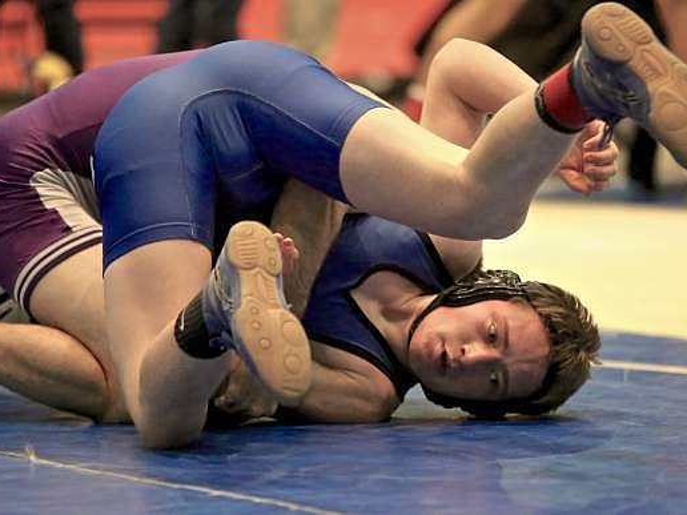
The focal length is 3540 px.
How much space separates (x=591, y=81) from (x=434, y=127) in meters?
1.50

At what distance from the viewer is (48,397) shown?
6253 mm

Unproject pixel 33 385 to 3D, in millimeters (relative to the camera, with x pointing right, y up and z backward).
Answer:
(-546, -225, -6249)

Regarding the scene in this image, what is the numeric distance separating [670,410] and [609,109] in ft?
4.73

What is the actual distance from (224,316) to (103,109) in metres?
1.78

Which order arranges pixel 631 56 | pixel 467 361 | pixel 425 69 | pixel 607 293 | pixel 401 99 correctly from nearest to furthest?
1. pixel 631 56
2. pixel 467 361
3. pixel 607 293
4. pixel 425 69
5. pixel 401 99

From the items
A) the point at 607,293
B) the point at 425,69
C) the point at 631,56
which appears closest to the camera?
the point at 631,56

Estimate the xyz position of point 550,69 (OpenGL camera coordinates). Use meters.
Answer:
(0.74, 0.67, -12.60)

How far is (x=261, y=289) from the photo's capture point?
16.1 feet

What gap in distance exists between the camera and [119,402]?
6.17m

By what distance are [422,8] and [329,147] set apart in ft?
55.2

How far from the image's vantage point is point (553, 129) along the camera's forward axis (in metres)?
5.13

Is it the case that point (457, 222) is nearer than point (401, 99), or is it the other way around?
point (457, 222)

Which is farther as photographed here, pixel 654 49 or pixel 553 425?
pixel 553 425

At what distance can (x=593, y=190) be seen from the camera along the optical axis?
612cm

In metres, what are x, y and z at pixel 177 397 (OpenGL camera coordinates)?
(-0.26, -0.22, -5.51)

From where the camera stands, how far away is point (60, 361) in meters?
6.23

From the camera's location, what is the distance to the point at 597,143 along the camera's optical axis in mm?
5943

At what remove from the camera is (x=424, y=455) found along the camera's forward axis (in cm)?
559

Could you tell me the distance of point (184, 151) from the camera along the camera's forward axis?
19.4ft

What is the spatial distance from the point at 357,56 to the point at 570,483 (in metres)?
17.4

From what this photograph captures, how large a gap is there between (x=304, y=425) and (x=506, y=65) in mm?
744

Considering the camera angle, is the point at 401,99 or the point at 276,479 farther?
the point at 401,99
